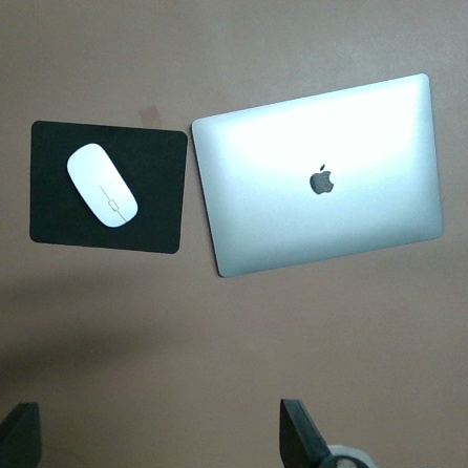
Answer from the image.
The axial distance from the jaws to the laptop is 37.6 cm.
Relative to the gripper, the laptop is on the right.
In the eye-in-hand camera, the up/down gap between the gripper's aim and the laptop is 13.5 cm up.
